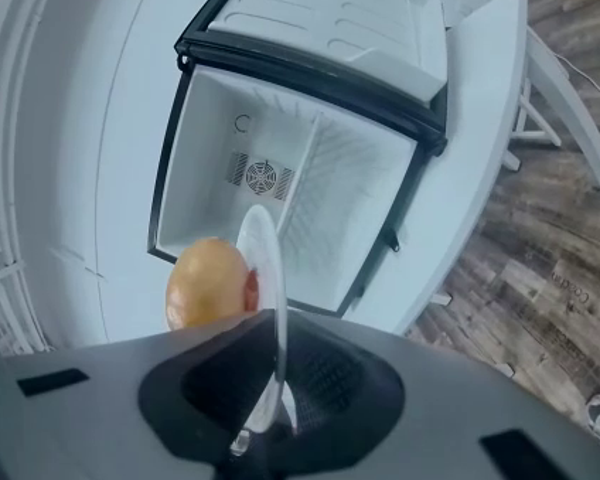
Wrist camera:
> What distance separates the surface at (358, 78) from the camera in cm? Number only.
25.2
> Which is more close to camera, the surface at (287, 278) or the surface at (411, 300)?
surface at (411, 300)
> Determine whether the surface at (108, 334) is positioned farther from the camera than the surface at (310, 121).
Yes
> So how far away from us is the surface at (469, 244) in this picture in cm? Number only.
93.0
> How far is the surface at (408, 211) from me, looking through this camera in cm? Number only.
38.9
